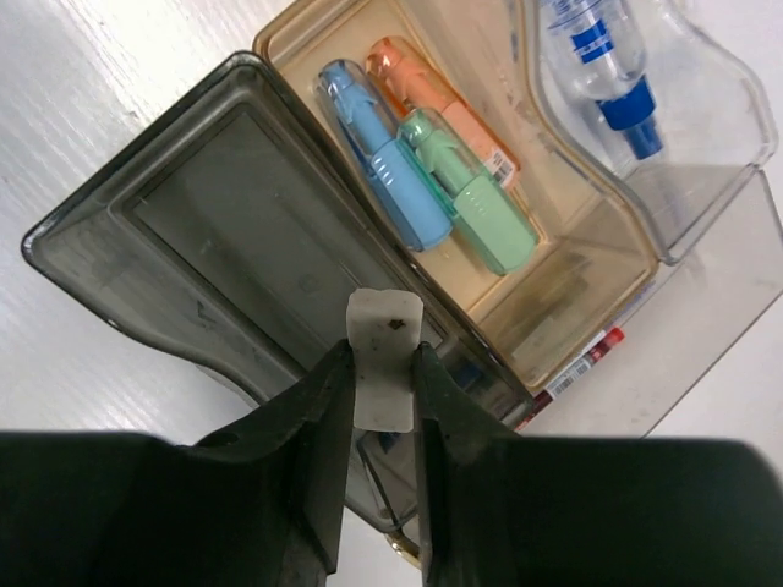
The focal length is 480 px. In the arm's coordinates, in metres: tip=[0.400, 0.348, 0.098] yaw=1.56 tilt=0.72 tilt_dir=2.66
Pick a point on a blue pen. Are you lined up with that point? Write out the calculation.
Blue pen: pixel (406, 190)
Spot straight below the gripper: (383, 351)
Error right in the picture ~ 0.031 m
Error up in the picture ~ 0.046 m
Picture right, in the arm's axes = (cos(yaw), sin(yaw)) = (cos(1.56), sin(1.56)) = (0.011, 1.000)
Picture up, in the arm's axes = (-sin(yaw), cos(yaw)) = (-1.000, 0.011)
Move = error right * picture right + error up * picture up = 0.031 * (0.011, 1.000) + 0.046 * (-1.000, 0.011) = (-0.046, 0.032) m
Goal = tip + move = (0.400, 0.348) + (-0.046, 0.032) = (0.354, 0.380) m
Distance to move = sqrt((-0.046)**2 + 0.032**2) = 0.056 m
Lined up (within 0.02 m)? 0.056 >= 0.02, so no
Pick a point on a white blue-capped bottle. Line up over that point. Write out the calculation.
White blue-capped bottle: pixel (593, 48)
Spot straight below the gripper: (383, 351)
Error right in the picture ~ 0.110 m
Error up in the picture ~ 0.105 m
Picture right, in the arm's axes = (cos(yaw), sin(yaw)) = (cos(1.56), sin(1.56)) = (0.011, 1.000)
Picture up, in the arm's axes = (-sin(yaw), cos(yaw)) = (-1.000, 0.011)
Move = error right * picture right + error up * picture up = 0.110 * (0.011, 1.000) + 0.105 * (-1.000, 0.011) = (-0.104, 0.111) m
Goal = tip + move = (0.400, 0.348) + (-0.104, 0.111) = (0.296, 0.459) m
Distance to move = sqrt((-0.104)**2 + 0.111**2) = 0.152 m
Lined up before moving (within 0.02 m)? 0.152 >= 0.02, so no
